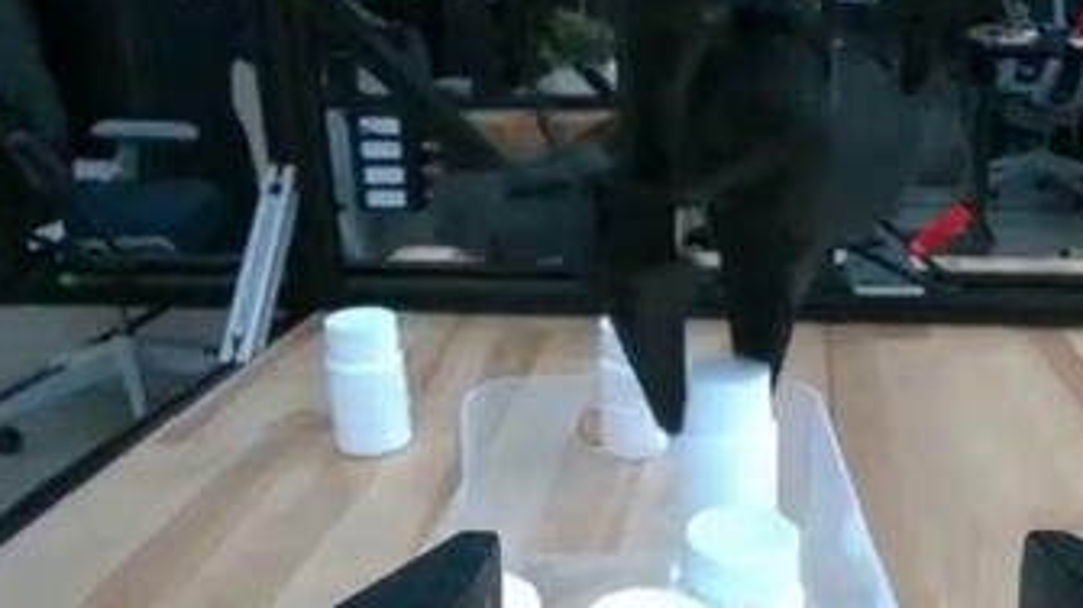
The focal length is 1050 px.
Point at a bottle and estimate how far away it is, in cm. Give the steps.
Position in the image: (363, 360)
Edges: (360, 307), (375, 455)
Apparent size = √((375 - 360)² + (455 - 307)²) = 149 px
Real size ≈ 7.6 cm
Depth = focal length × real size / apparent size = 1050 × 7.6 / 149 = 53.6 cm
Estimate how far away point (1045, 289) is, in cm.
76.7
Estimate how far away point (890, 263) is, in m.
0.767
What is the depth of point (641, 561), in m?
0.442
